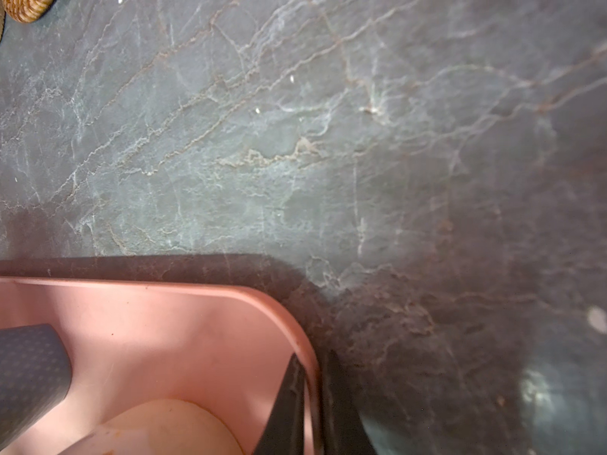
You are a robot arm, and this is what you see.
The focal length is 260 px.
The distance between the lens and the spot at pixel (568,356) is 67 mm.
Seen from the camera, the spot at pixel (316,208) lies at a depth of 95 mm.
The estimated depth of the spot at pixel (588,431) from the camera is 66 mm.
